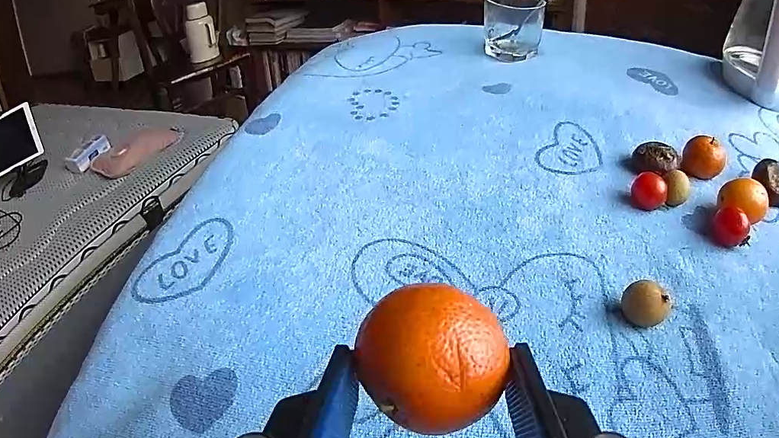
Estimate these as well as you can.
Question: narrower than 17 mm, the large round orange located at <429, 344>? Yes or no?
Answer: No.

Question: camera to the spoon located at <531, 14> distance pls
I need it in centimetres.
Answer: About 50.6 cm.

